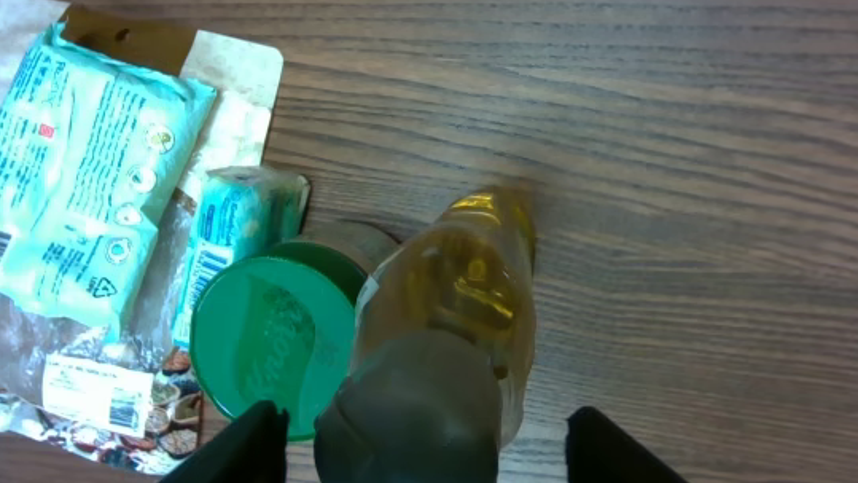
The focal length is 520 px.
The teal wipes pack near (94, 131) is the target. How far do I shift sideways and vertically to align? In inches, please. Round it.
Answer: Just 6 inches left and 1 inch up.
The teal wipes pack near (94, 131): how far in front of the fingers, along the direction the hand points? In inches, please. Round it.
Answer: 6 inches ahead.
How much left-right adjustment before the fingers are lined up with the green lid? In inches, please. Round it.
Answer: 2 inches left or so.
Straight-line distance, gripper fingertips to the small teal pack near (249, 214)? In inches, please. Round it.
Answer: Around 5 inches, I'd say.
After a 5 inches push forward along its pointing axis, is the end effector still shy of the green lid? Return a boolean.
Answer: False
distance from camera to the bottle? In inches, please. Round it.
Answer: Looks like 3 inches.
